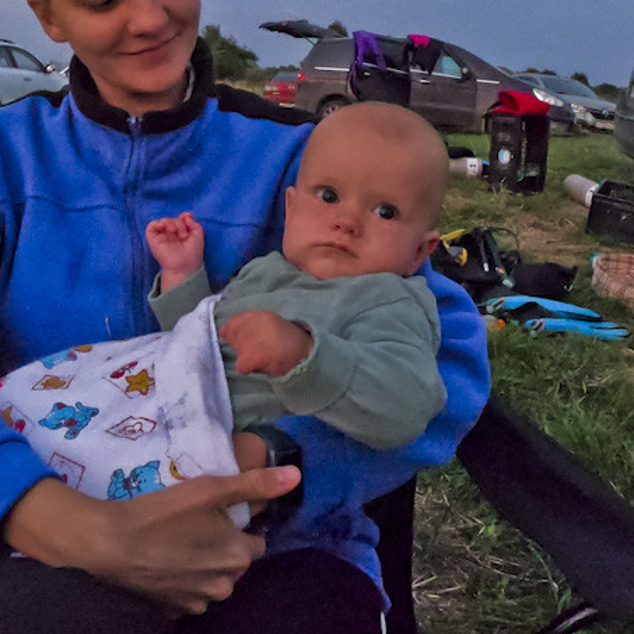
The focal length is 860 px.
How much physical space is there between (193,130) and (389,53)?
25.9 feet

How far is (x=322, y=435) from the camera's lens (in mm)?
1257

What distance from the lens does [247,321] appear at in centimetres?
111

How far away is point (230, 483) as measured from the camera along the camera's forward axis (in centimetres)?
107

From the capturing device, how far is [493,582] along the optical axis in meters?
2.43

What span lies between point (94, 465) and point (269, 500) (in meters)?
0.24

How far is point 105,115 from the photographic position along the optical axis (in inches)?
56.8

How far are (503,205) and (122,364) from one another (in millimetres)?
6981

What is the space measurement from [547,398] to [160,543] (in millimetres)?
2682

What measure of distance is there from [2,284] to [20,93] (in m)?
13.2

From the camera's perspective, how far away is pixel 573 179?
27.0 feet

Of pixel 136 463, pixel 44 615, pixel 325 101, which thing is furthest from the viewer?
pixel 325 101

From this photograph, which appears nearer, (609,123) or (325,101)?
(325,101)

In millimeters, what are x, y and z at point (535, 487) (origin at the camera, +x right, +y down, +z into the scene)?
(328, 256, 1379)

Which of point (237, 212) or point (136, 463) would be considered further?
point (237, 212)

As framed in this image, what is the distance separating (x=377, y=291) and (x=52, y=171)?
0.60m

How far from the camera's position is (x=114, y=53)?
53.6 inches

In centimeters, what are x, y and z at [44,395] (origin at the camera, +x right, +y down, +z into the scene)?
(-40, 12, 125)

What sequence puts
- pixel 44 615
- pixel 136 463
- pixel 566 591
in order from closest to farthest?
pixel 44 615
pixel 136 463
pixel 566 591

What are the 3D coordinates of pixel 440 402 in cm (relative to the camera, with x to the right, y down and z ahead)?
(17, 11, 121)

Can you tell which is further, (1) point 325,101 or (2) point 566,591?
(1) point 325,101

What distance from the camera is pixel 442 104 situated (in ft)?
42.1

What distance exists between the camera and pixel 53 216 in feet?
4.60
